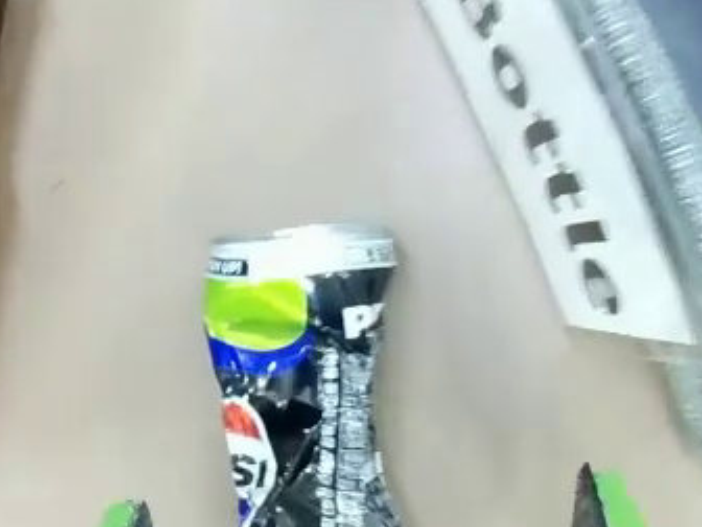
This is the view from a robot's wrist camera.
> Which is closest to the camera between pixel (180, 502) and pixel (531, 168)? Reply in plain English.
I'd say pixel (531, 168).
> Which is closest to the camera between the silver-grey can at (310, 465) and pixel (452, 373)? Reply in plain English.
I'd say the silver-grey can at (310, 465).
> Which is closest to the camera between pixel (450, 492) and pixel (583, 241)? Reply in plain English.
I'd say pixel (583, 241).
